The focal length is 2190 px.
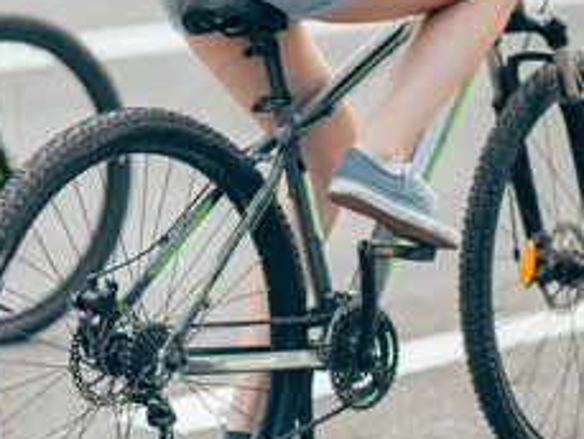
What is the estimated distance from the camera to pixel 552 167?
497cm

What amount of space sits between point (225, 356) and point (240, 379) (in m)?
0.27

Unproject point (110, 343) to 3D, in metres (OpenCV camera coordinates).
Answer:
(-0.33, 0.23, 4.04)

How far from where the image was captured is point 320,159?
465 centimetres

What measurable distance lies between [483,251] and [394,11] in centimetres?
55

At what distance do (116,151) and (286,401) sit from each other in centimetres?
73

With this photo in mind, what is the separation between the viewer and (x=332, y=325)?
4426 mm

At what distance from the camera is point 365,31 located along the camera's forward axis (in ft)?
35.1

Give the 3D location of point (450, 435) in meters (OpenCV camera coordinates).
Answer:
(0.38, 0.52, 5.32)

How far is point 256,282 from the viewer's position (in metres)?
4.40

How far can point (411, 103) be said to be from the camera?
4368 mm

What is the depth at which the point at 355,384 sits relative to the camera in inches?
177

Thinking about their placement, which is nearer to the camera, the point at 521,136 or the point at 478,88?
the point at 521,136

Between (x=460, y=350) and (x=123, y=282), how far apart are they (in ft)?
6.34

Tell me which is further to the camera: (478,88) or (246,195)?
(478,88)

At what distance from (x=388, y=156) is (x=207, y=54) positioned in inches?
17.1

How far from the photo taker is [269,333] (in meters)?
4.44

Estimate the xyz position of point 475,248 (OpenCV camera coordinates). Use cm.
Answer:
(37, 6, 449)

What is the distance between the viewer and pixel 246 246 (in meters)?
4.32

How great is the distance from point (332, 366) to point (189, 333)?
39 centimetres
